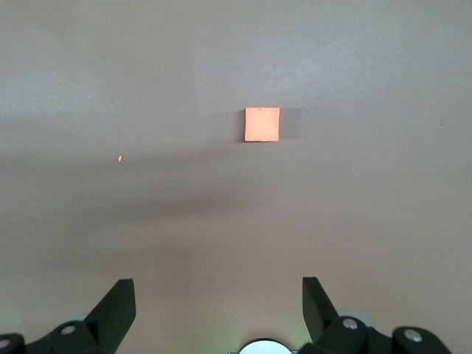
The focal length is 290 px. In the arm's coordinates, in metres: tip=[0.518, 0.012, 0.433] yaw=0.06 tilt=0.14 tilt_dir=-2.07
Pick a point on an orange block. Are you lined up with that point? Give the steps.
Orange block: at (261, 118)
Spot straight below the gripper: (246, 157)
Gap right in the picture ≈ 0.030 m
Gap up in the picture ≈ 0.080 m
Picture right, in the arm's axes = (cos(yaw), sin(yaw)) = (cos(0.06), sin(0.06)) = (0.998, 0.060)
Picture up, in the arm's axes = (-sin(yaw), cos(yaw)) = (-0.060, 0.998)
Move = gap right · picture right + gap up · picture up = 0.030 · (0.998, 0.060) + 0.080 · (-0.060, 0.998) = (0.025, 0.082) m
New position = tip + move = (0.518, 0.012) + (0.025, 0.082) = (0.543, 0.094) m
Length of the move = √(0.025² + 0.082²) = 0.086 m
Lined up (within 0.02 m)? 0.086 ≥ 0.02, so no
